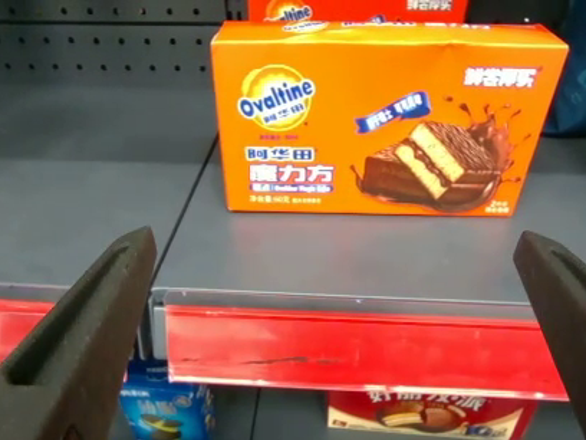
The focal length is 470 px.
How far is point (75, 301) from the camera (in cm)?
9.3
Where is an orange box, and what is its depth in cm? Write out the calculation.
Position in the image: (382, 115)
Opposite edges: (217, 114), (543, 121)
Size in the image = √((543 − 217)² + (121 − 114)²) = 326 px
Physical size ≈ 18.3 cm
Depth = focal length × physical size ÷ size in the image = 470 × 18.3 ÷ 326 = 26.4 cm
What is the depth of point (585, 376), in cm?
9.1
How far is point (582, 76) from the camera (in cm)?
36.7
